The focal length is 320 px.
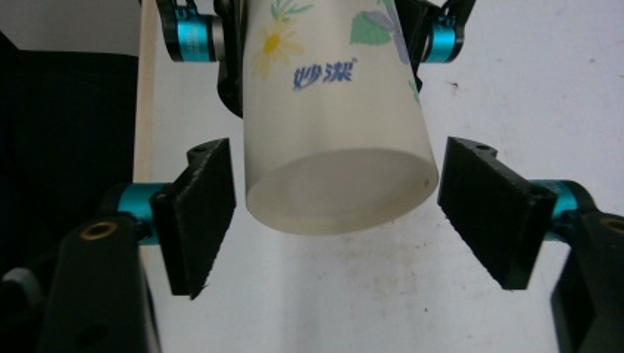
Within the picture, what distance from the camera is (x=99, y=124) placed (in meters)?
0.369

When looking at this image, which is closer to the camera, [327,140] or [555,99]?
[327,140]

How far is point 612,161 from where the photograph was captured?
0.289 metres

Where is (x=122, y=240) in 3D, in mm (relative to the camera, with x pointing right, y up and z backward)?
(-39, -13, -66)

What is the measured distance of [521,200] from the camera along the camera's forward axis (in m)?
0.073

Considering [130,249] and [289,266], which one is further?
[289,266]

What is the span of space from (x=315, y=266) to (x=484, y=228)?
0.162m

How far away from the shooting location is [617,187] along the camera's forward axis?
283mm

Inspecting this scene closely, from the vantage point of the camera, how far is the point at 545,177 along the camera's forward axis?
0.276m

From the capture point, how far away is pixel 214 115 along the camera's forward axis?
25.3 cm

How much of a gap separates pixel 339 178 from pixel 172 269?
0.051 meters

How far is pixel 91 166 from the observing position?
35.4 cm

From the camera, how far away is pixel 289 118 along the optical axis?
0.089 m

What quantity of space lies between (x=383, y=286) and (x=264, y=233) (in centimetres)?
9.7

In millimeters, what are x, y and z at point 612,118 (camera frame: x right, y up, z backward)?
(285, 55, -301)

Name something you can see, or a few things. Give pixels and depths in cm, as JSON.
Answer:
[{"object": "cup", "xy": [331, 140], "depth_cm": 8.4}]

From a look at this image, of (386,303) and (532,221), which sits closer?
(532,221)

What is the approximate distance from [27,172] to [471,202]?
1.391ft
